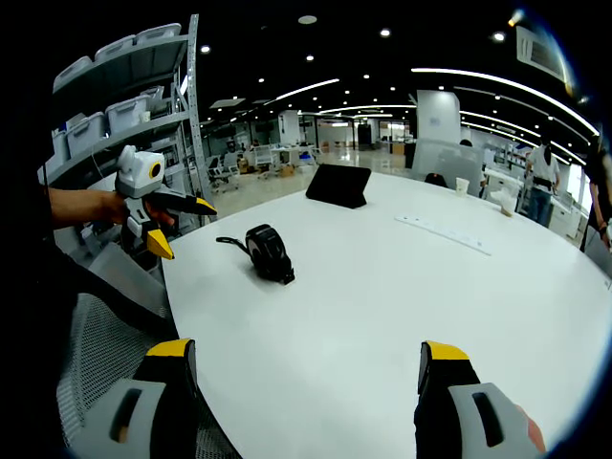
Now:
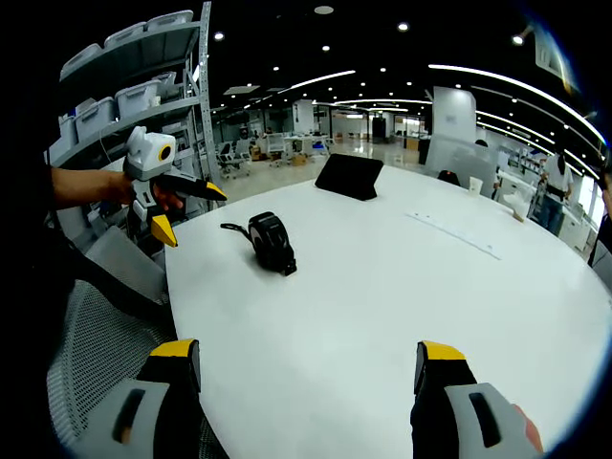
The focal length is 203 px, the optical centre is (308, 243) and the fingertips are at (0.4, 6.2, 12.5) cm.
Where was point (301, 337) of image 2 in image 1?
[303, 341]
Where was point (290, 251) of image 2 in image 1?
[287, 261]
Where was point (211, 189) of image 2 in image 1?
[202, 205]
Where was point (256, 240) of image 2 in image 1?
[254, 252]
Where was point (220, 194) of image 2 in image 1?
[210, 209]
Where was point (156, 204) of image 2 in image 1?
[150, 219]
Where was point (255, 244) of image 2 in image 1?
[253, 255]
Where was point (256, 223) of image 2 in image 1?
[254, 235]
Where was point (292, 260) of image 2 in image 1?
[290, 270]
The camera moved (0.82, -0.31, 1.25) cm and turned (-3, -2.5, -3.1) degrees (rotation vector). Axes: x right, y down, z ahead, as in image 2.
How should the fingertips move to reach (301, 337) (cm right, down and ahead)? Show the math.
Same point in image 1: (303, 341)
Lens distortion: small
Corrected for the turn = (303, 341) rotated by (3, 2.5, 3.1) degrees = (307, 328)
Shift in y = 328 − 337 = -9 px, too small to triangulate
Depth ≈ 23.1 cm
Right of the camera ≈ -0.8 cm
Down from the camera ≈ 11.6 cm
Offset = (right, down, depth) − fingertips = (-0.8, 11.6, 23.1) − (0.4, 6.2, 12.5) = (-1.2, 5.4, 10.6) cm
If I closed now, would that point be between the fingertips? no
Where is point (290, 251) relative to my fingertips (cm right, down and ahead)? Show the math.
Same point in image 1: (287, 261)
Lens distortion: small
Corrected for the turn = (287, 261) rotated by (3, 2.5, 3.1) degrees = (295, 249)
Shift in x = 295 − 290 = 5 px, too small to triangulate
Depth ≈ 33.2 cm
Right of the camera ≈ -3.0 cm
Down from the camera ≈ 1.5 cm
Offset = (right, down, depth) − fingertips = (-3.0, 1.5, 33.2) − (0.4, 6.2, 12.5) = (-3.4, -4.7, 20.7) cm
If I closed now, would that point be between the fingertips? no
